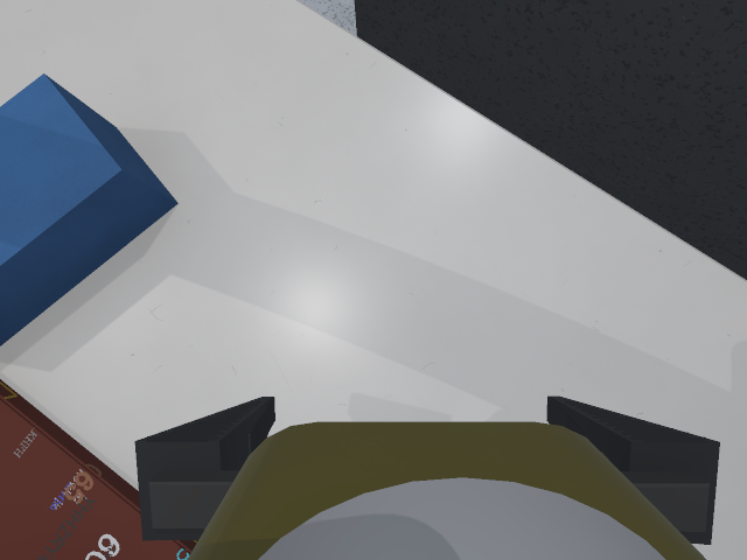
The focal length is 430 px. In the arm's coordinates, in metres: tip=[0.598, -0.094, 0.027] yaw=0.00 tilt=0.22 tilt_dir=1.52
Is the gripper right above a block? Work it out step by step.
Block: at (64, 198)
Where the gripper would land: (403, 391)
Offset right in the image ≈ -0.129 m
Offset up in the image ≈ 0.078 m
Image right, in the arm's axes = (cos(yaw), sin(yaw)) = (cos(0.00), sin(0.00)) = (1.000, 0.000)
Image up, in the arm's axes = (-sin(yaw), cos(yaw)) = (0.000, 1.000)
Move = offset right * image right + offset up * image up = -0.129 * (1.000, 0.000) + 0.078 * (0.000, 1.000) = (-0.129, 0.078) m
Goal = tip + move = (0.598, -0.094) + (-0.129, 0.078) = (0.469, -0.016) m
Distance to move = sqrt((-0.129)^2 + 0.078^2) = 0.151 m
Lined up (within 0.02 m)? 0.151 >= 0.02, so no
